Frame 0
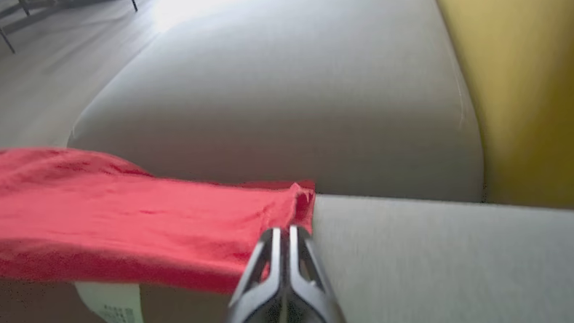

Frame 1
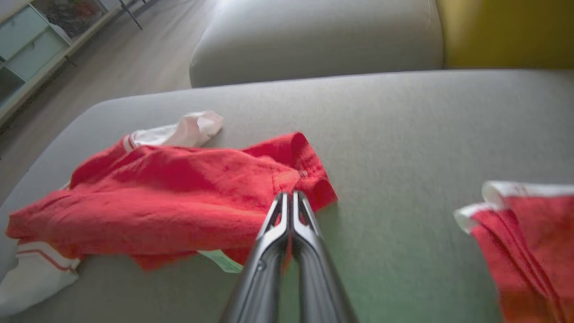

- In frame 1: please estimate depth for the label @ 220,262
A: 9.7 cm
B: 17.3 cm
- B: 17.3 cm
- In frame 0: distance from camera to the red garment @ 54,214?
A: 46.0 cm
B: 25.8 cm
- B: 25.8 cm
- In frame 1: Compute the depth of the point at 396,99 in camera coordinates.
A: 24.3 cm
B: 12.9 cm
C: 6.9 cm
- A: 24.3 cm
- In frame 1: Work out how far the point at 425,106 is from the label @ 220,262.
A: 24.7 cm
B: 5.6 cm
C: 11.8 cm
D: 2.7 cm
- A: 24.7 cm
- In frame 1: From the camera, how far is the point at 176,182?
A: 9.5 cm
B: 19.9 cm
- B: 19.9 cm
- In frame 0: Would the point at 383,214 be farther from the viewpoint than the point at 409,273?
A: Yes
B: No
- A: Yes
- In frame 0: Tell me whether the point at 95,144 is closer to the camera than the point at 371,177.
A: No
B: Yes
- A: No
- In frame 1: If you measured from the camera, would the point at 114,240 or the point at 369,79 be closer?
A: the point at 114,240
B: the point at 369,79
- A: the point at 114,240
